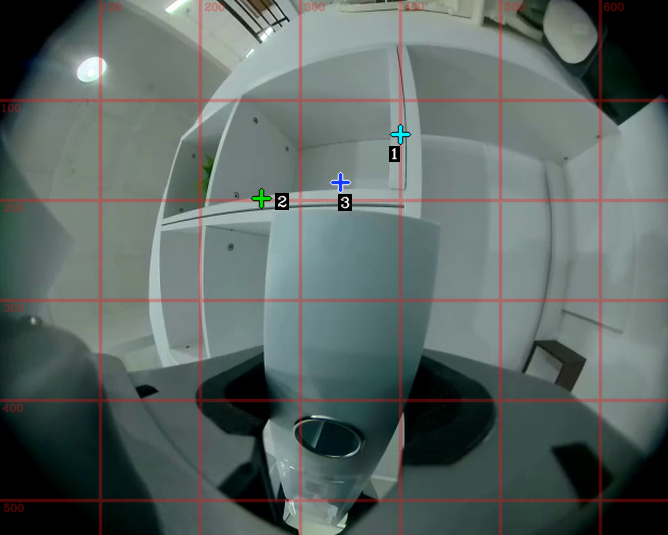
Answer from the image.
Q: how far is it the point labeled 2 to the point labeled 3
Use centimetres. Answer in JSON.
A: {"estimate_cm": 26.8}
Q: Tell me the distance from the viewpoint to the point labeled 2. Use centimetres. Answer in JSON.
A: {"estimate_cm": 18.5}
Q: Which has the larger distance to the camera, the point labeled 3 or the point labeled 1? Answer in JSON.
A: {"estimate": "point labeled 3"}
